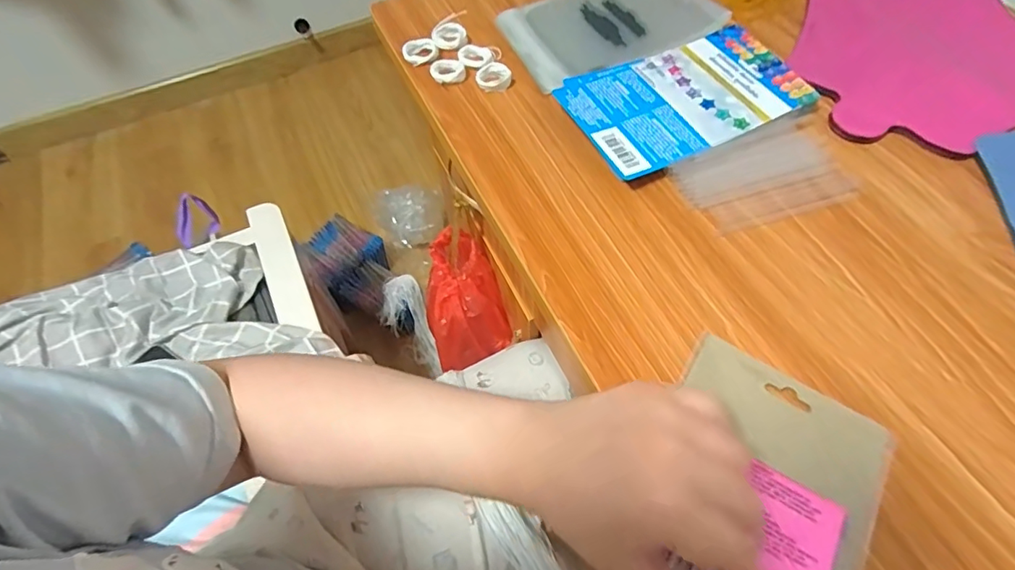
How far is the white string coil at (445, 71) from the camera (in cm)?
49.2
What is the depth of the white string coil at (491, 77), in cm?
48.1
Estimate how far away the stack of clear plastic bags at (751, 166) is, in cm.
41.2
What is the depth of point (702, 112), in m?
0.442
